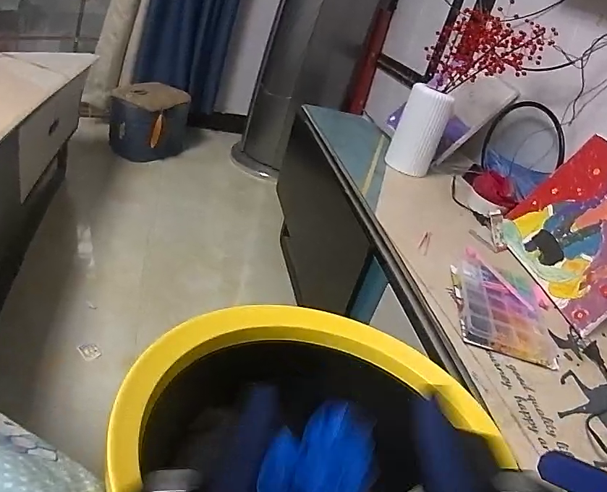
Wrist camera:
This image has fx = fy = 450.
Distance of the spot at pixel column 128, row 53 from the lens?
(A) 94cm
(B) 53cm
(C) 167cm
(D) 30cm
C

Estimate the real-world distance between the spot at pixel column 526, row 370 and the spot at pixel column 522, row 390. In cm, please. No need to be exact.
4cm

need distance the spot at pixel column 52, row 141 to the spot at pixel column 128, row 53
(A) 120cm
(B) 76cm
B

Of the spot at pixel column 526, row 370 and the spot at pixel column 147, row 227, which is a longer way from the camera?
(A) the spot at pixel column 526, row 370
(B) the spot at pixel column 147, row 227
B

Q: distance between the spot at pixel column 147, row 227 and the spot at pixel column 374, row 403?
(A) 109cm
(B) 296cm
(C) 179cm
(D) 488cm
A

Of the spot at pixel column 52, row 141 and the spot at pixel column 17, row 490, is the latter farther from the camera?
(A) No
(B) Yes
A

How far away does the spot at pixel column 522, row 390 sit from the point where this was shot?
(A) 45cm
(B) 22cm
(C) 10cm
A

